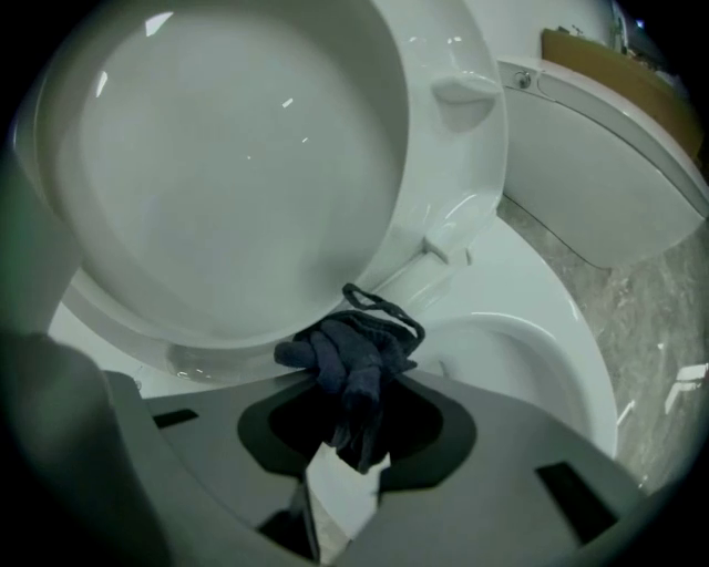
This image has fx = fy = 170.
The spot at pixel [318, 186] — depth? 110mm
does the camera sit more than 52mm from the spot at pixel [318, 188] yes
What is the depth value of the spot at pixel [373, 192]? 121mm
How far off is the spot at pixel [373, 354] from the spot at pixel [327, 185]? 120mm
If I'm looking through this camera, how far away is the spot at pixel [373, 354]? 95mm
